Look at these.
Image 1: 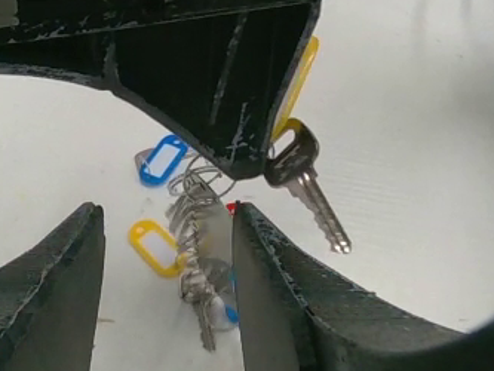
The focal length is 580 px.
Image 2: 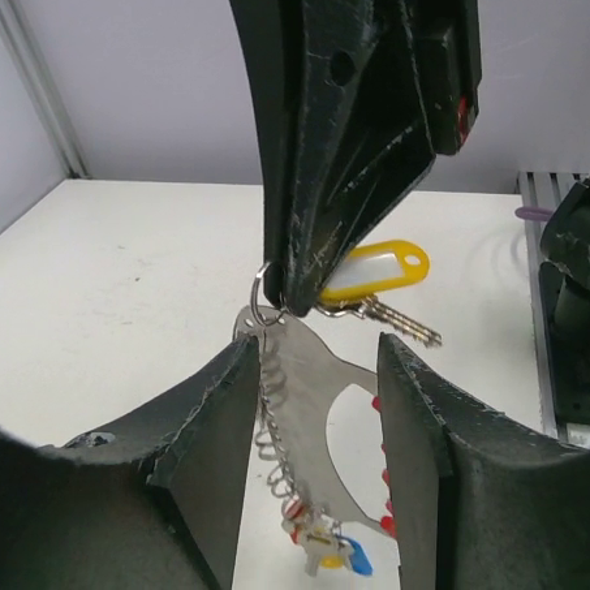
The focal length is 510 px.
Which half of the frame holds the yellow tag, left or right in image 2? Right.
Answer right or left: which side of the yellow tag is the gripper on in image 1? Right.
